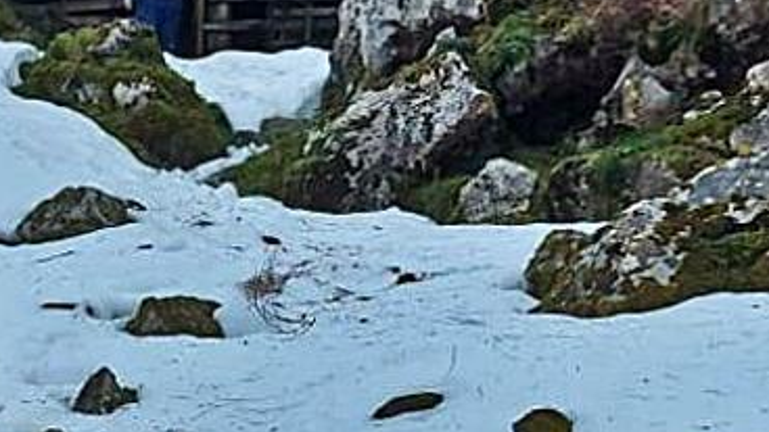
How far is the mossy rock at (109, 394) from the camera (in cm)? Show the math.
Edges: (71, 400), (139, 400)
True size ≈ 26.6 cm
Size in pixels = 139 − 71 = 68 px
Focal length ≈ 1510 px
Depth = focal length × true size / size in pixels = 1510 × 26.6 / 68 = 590.7 cm
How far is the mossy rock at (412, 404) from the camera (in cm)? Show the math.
Edges: (372, 413), (445, 397)
True size ≈ 27.0 cm
Size in pixels = √((445 − 372)² + (413 − 397)²) = 75 px
Depth = focal length × true size / size in pixels = 1510 × 27.0 / 75 = 543.6 cm
